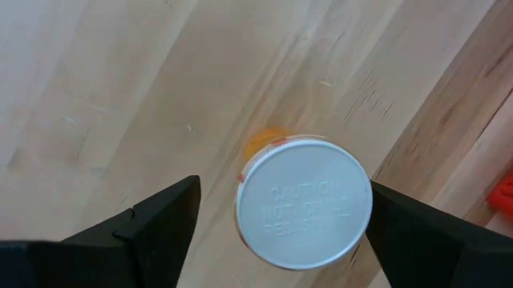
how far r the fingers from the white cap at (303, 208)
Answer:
0.027 meters
